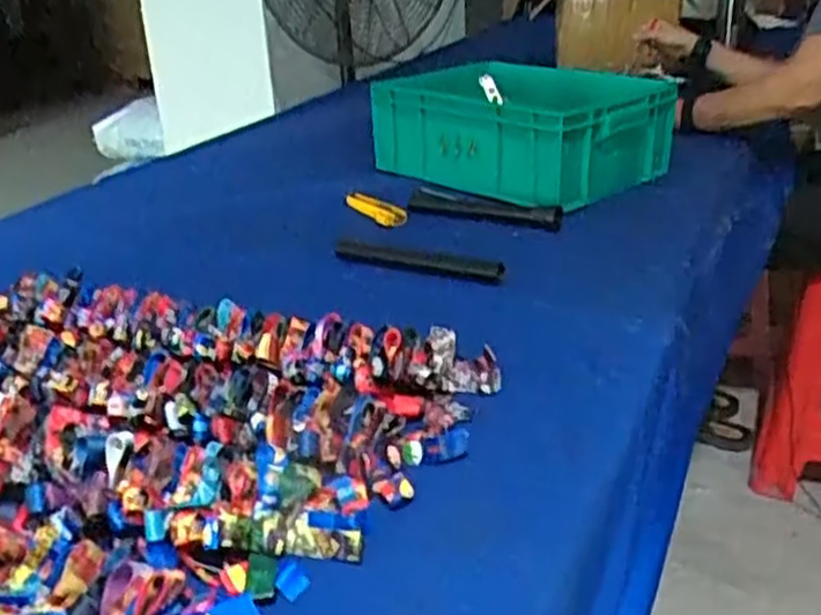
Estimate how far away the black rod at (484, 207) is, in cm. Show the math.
Opposite edges: (409, 198), (561, 219)
Real size: about 21.4 cm
Size in pixels = sqrt((561 - 409)^2 + (219 - 198)^2) = 153 px
Focal length: about 850 px
Distance = focal length * real size / size in pixels = 850 * 21.4 / 153 = 118.9 cm
